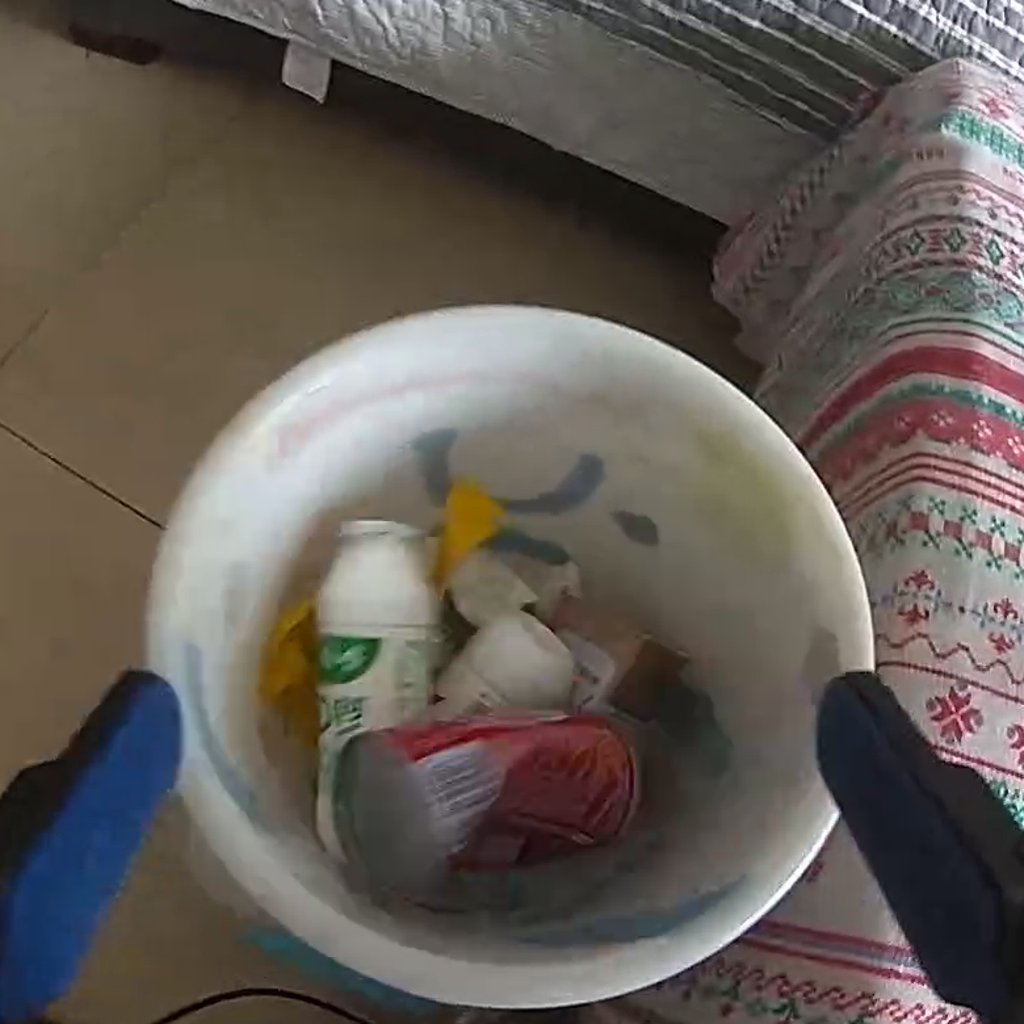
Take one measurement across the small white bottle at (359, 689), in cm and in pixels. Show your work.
Real size ~ 3.7 cm
Endpoints: (318, 689), (431, 689)
Apparent size = 431 - 318 = 113 px
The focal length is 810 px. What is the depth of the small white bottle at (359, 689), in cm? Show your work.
Distance from the camera = focal length * real size / apparent size = 810 * 3.7 / 113 = 26.5 cm
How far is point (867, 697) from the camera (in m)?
0.097
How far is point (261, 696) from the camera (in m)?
0.246
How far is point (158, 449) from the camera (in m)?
0.522
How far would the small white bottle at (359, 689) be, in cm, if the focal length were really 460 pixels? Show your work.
Distance from the camera = focal length * real size / apparent size = 460 * 3.7 / 113 = 15.1 cm
